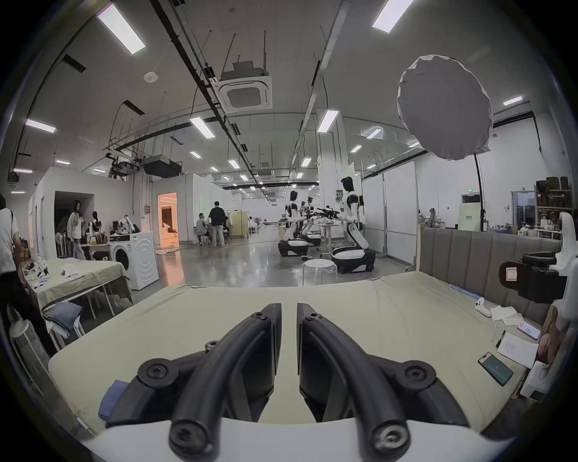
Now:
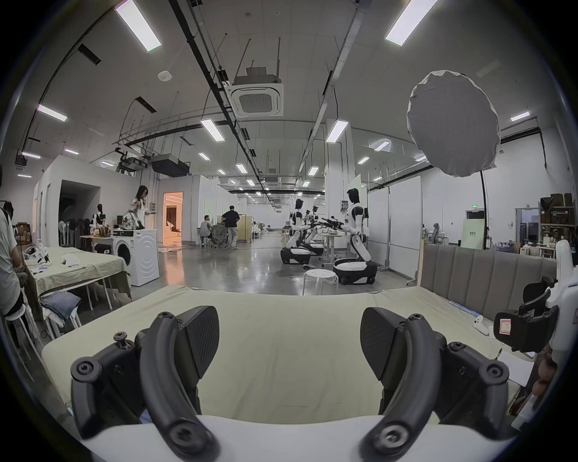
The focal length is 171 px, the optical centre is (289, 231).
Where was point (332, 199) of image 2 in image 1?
[327, 189]
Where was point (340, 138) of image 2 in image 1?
[332, 128]
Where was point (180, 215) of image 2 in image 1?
[175, 215]
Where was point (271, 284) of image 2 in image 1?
[271, 277]
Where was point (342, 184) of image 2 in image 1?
[335, 173]
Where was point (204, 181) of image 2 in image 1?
[197, 180]
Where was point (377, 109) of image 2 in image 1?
[367, 97]
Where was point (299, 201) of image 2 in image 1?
[294, 193]
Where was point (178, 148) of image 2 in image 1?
[169, 148]
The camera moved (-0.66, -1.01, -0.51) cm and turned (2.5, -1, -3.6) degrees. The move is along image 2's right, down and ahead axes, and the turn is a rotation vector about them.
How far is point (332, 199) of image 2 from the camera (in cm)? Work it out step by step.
Match in image 1: (327, 189)
Lens distortion: small
Corrected for the turn = (327, 189) rotated by (-2.5, 1, 3.6) degrees = (332, 199)
Parallax in x = 332 - 332 = 0 px, too small to triangulate
Estimated depth ~ 623.2 cm
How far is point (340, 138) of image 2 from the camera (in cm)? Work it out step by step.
Match in image 1: (332, 128)
Lens distortion: too large to triangulate
Estimated depth ~ 609.5 cm
